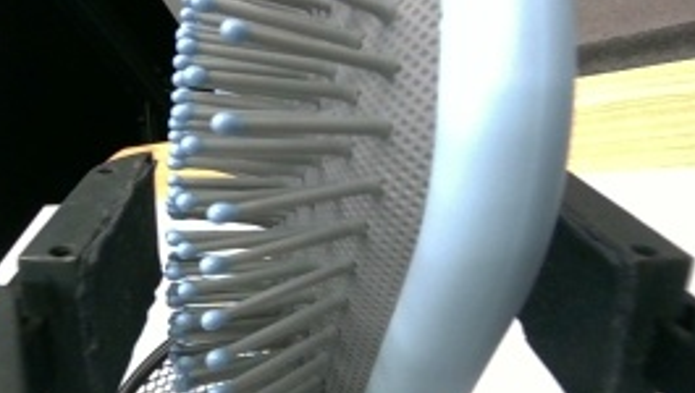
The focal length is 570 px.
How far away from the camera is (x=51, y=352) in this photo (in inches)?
2.70

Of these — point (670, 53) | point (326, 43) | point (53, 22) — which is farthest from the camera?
point (53, 22)

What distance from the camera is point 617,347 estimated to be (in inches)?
2.99

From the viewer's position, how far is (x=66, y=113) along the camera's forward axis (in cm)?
136.0

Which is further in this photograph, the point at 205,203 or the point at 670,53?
the point at 670,53

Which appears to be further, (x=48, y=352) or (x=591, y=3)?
(x=591, y=3)

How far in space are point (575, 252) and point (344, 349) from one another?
0.04 meters

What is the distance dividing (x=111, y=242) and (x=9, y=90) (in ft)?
4.67

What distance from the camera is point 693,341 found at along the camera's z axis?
72mm

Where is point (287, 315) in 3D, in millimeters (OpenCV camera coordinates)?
(-7, 14, 66)

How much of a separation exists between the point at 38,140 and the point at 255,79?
4.769 ft

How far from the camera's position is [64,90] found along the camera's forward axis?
1.35 metres

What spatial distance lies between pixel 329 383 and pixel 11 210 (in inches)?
56.24

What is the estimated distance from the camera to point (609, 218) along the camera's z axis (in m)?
0.08

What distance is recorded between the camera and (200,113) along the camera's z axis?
66 millimetres

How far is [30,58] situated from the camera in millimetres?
1277

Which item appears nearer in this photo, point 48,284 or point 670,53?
point 48,284

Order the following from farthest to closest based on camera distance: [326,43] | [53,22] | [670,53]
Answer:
[53,22], [670,53], [326,43]

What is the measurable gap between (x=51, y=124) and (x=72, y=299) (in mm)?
1458

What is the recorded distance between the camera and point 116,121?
58.02 inches

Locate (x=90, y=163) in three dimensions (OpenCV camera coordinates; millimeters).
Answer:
(-676, -84, 1424)

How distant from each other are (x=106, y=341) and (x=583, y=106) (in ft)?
1.03

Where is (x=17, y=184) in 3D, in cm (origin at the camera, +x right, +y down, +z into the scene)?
(-78.7, -2.5, 126.7)
